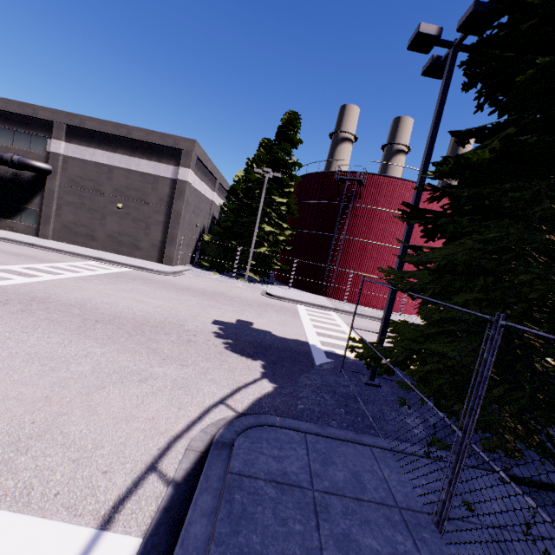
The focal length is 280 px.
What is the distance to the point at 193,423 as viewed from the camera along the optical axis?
5195 mm

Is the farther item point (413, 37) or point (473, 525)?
point (413, 37)

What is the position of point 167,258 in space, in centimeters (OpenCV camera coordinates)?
(-961, -163, 2431)

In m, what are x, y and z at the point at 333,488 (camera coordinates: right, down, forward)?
(0.82, 3.08, 4.05)

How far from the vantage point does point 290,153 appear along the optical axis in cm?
2731

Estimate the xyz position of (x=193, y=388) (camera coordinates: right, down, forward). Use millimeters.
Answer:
(-1917, 2552, 6355)

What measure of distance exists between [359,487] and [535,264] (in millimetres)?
5116

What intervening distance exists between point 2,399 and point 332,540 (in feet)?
18.6

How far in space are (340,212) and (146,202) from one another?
57.4ft

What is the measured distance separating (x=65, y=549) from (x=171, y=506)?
3.47 ft

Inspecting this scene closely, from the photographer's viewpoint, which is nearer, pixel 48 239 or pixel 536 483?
pixel 536 483

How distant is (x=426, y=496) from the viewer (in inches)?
168

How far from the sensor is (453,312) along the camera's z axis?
19.2 ft

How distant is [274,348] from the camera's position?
1016cm

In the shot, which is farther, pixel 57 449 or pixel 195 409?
pixel 195 409

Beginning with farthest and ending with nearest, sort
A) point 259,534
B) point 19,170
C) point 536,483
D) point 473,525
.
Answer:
1. point 19,170
2. point 536,483
3. point 473,525
4. point 259,534

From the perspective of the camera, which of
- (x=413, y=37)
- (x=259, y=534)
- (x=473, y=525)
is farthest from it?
(x=413, y=37)

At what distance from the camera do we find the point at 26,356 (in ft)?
20.3

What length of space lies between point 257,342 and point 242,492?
6.68 meters

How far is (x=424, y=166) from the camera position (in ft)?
26.0

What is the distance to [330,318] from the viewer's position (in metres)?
17.8

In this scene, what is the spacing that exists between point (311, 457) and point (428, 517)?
1753 millimetres

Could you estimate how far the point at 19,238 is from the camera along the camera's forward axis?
71.7 ft
